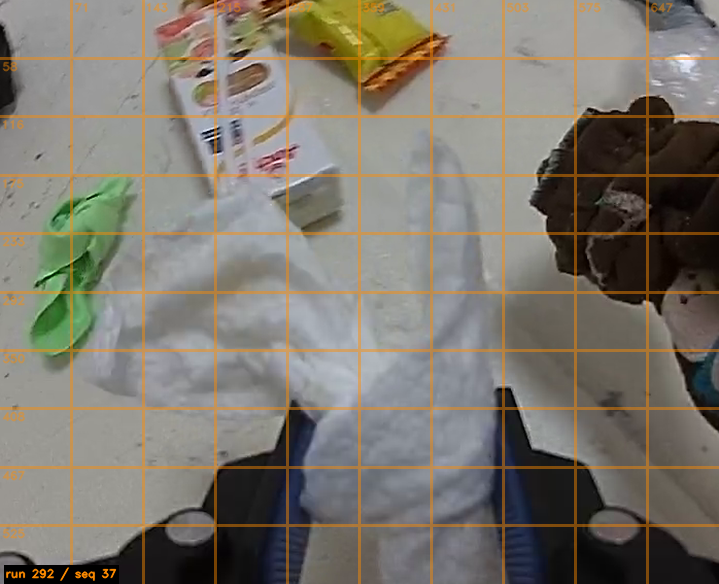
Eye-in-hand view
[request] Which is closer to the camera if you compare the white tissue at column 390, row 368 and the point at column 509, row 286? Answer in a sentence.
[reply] Between the white tissue at column 390, row 368 and the point at column 509, row 286, the one that comes first in depth is the white tissue at column 390, row 368.
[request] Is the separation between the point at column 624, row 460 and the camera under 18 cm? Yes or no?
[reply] no
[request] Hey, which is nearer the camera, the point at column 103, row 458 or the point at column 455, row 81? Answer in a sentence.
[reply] In the comparison between the point at column 103, row 458 and the point at column 455, row 81, the closer to the camera is the point at column 103, row 458.
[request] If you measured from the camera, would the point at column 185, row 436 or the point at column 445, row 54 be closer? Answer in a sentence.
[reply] Between the point at column 445, row 54 and the point at column 185, row 436, the nearer to the camera turns out to be the point at column 185, row 436.
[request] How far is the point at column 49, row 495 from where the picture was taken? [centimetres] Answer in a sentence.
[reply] The distance between the camera and the point at column 49, row 495 comes out to 23 cm.
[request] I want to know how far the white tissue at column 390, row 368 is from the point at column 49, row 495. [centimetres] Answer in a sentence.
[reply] Going straight from the white tissue at column 390, row 368 to the point at column 49, row 495 covers 20 cm.
